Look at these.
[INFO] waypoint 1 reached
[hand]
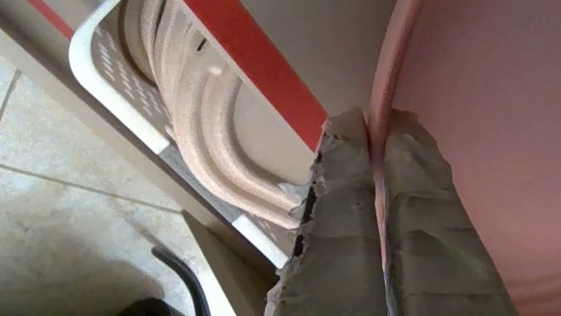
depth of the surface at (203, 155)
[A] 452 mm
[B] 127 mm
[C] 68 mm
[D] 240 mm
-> [D] 240 mm
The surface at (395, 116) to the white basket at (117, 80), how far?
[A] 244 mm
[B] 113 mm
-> [A] 244 mm
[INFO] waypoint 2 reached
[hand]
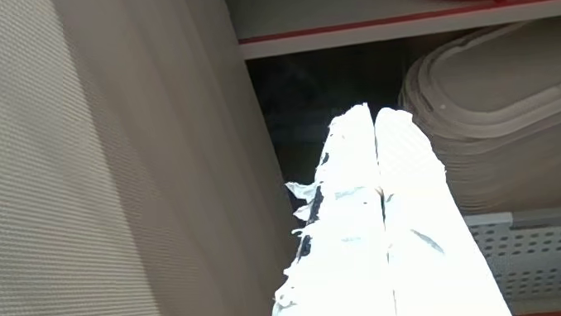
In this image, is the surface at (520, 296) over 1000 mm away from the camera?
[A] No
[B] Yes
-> [A] No
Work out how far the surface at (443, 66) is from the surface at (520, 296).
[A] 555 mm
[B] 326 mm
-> [B] 326 mm
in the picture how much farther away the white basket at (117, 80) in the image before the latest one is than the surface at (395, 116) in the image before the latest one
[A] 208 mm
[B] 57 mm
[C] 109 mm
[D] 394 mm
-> [A] 208 mm
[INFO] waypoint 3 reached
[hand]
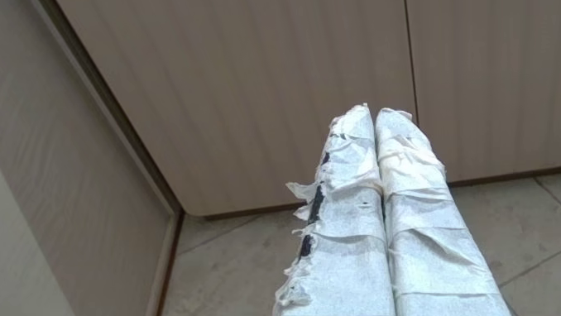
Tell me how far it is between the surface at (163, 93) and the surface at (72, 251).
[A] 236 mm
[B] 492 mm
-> [A] 236 mm
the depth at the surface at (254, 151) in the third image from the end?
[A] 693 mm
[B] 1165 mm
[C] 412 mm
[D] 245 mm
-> [D] 245 mm
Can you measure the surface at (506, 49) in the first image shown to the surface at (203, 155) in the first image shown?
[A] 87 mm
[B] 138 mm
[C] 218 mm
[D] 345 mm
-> [B] 138 mm
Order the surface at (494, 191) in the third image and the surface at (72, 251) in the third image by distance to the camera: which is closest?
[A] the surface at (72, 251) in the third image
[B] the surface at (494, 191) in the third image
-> [A] the surface at (72, 251) in the third image
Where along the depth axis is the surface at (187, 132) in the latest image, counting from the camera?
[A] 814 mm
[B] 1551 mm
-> [A] 814 mm
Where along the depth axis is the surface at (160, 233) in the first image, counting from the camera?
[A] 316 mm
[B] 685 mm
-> [B] 685 mm
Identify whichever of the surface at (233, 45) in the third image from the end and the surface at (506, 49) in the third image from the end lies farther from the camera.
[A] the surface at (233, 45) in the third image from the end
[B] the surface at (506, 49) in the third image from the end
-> [B] the surface at (506, 49) in the third image from the end
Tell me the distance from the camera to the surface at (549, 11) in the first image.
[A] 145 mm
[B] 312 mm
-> [A] 145 mm
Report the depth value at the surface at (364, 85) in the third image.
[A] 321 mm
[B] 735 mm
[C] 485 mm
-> [B] 735 mm
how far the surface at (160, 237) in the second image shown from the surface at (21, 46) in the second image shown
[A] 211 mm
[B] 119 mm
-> [B] 119 mm
